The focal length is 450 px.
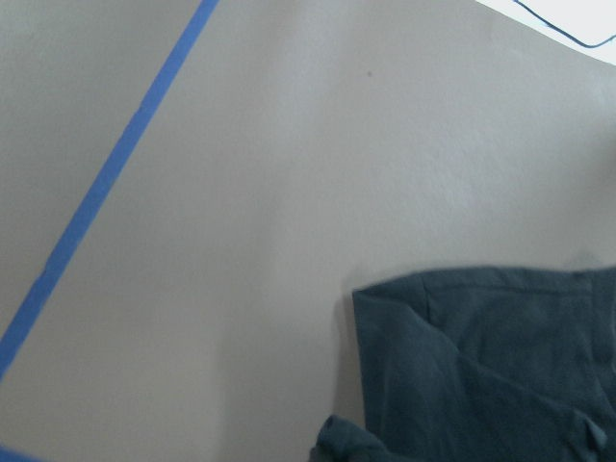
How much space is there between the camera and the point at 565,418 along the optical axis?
0.263 metres

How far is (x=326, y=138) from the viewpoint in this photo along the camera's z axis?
0.292 metres

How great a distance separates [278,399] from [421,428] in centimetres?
7.7

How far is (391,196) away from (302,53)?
0.117m

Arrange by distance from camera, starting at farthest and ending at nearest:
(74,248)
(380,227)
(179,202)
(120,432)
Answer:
(380,227), (179,202), (74,248), (120,432)

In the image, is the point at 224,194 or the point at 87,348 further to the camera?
the point at 224,194

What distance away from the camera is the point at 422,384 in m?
0.246

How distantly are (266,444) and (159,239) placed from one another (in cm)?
12.2

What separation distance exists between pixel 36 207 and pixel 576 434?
32.8 cm

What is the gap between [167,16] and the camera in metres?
0.293

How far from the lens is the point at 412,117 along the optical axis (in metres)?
0.313

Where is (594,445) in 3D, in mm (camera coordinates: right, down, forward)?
(167, 124, 259)

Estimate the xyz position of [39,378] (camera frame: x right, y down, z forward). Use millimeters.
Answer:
(-128, 69, 212)

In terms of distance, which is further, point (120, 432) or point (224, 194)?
point (224, 194)

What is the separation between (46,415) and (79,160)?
0.133 metres

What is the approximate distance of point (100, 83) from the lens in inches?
10.52

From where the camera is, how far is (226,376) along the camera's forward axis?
232 mm

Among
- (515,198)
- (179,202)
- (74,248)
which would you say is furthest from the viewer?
(515,198)

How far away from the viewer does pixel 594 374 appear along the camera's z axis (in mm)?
280

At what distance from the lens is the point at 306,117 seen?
11.54 inches

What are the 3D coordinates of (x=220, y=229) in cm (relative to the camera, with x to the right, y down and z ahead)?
(-5.0, -0.2, 25.6)

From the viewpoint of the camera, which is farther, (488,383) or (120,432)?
(488,383)

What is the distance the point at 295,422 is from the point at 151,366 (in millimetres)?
79
